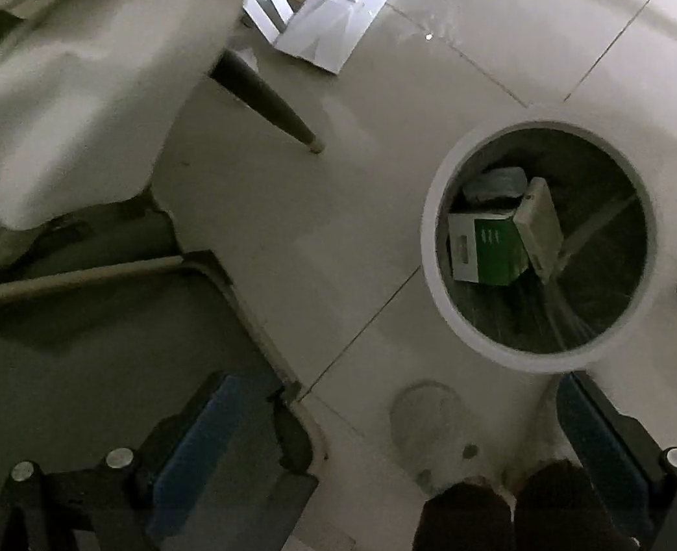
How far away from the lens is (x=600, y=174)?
35.0 centimetres

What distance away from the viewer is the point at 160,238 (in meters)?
0.58

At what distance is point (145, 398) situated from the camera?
391 millimetres

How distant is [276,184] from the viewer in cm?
64.8

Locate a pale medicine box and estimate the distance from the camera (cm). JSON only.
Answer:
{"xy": [543, 228], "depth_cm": 42.8}

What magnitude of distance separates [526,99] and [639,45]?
279 millimetres

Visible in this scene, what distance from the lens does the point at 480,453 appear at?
23.26 inches

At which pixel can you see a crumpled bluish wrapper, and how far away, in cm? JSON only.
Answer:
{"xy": [494, 186], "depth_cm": 42.4}

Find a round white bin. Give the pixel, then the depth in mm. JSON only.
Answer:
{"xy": [433, 267], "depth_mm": 347}

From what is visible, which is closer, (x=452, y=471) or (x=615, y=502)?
(x=615, y=502)

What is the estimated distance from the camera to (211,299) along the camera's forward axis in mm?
628

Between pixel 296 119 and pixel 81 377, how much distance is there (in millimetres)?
390

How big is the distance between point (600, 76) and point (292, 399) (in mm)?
764

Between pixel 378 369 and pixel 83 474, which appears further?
pixel 378 369

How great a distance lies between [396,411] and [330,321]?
0.594 feet

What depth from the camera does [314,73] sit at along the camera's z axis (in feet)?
2.03

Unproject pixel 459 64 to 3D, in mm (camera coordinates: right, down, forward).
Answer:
(190, -348, 569)

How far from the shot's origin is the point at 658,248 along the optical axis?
0.28m

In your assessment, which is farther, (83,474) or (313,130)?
(313,130)

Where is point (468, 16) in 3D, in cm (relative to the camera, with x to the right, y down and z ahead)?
(20.9, -44.5, 55.5)
